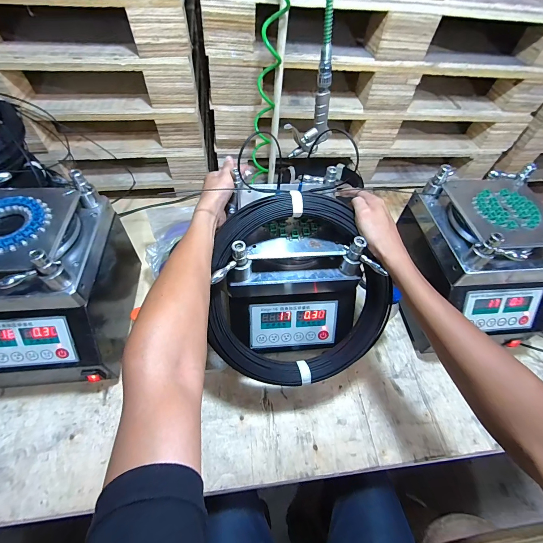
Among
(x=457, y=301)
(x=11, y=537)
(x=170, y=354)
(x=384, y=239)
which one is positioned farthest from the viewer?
(x=11, y=537)

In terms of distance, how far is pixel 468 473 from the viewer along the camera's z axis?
42.24 inches

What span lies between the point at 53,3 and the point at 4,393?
0.812m

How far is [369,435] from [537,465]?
0.301 meters

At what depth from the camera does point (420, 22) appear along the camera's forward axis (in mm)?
690

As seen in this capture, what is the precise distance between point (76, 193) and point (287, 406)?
546 mm

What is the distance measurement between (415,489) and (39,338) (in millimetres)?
1328

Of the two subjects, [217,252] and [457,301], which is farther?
[457,301]

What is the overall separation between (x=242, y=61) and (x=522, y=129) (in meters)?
0.966

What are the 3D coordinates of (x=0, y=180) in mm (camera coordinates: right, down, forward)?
(-477, -159, 499)

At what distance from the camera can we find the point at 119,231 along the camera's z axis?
690 millimetres

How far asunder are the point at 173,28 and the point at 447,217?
736mm

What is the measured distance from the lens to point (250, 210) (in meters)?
0.418

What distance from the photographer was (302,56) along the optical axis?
72.6 centimetres

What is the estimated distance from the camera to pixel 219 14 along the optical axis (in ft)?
2.105

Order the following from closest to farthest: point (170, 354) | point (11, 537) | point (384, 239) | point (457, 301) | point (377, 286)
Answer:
point (170, 354), point (384, 239), point (377, 286), point (457, 301), point (11, 537)

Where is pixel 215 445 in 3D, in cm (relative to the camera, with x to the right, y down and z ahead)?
(-10.1, 31.3, 51.1)

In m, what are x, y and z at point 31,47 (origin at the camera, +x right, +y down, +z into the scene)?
(-0.583, -0.545, 0.691)

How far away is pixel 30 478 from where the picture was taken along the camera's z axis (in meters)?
0.471

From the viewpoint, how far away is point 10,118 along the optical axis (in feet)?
2.154

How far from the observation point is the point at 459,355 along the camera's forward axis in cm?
33.4

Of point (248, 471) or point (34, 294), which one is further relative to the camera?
point (248, 471)

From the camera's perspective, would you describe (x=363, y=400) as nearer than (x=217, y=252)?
No
